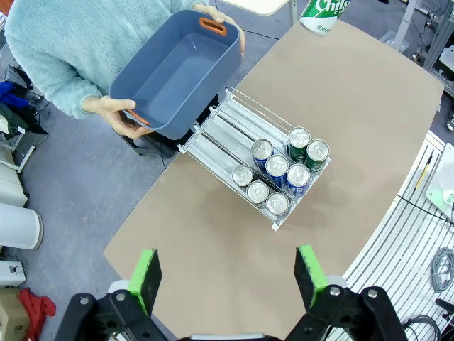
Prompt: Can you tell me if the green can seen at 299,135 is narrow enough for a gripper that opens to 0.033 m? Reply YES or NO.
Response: NO

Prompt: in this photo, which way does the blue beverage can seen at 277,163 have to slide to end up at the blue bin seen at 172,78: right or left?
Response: left

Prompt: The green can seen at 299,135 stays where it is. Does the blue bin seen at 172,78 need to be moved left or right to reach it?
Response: right

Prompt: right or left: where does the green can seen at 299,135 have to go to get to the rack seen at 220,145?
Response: left

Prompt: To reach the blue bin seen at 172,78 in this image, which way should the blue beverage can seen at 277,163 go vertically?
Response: up

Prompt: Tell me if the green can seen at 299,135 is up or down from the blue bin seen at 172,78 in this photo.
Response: down

